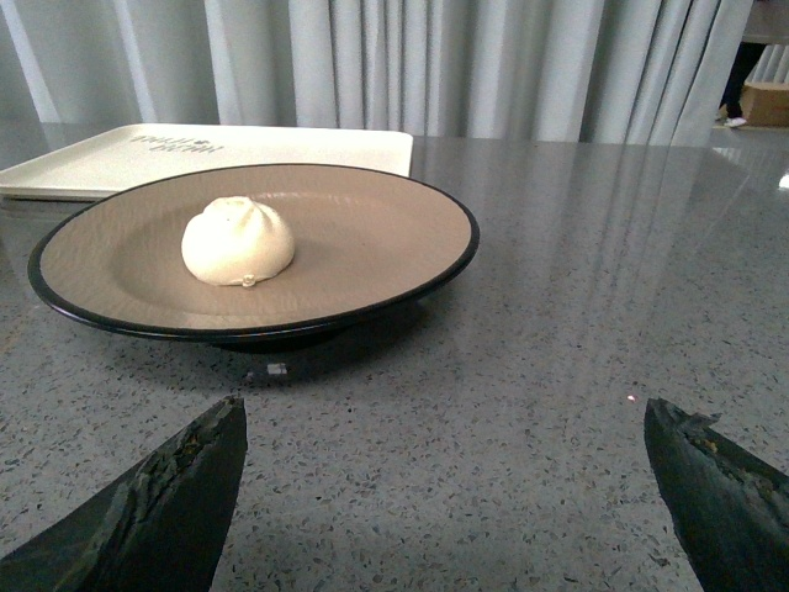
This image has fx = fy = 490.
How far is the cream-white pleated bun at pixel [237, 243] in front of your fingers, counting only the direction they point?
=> 14.7 cm.
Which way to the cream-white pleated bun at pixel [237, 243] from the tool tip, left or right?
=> Left.
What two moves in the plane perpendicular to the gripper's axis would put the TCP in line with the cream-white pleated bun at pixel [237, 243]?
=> Left by 8.6 cm; down by 2.6 cm.
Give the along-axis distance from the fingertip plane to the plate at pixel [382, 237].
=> 20.5 cm.
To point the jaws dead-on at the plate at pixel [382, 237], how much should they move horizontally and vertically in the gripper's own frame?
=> Left by 1.6 cm; down by 4.7 cm.
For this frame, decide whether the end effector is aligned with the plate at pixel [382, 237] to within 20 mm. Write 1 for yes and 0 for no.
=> 0
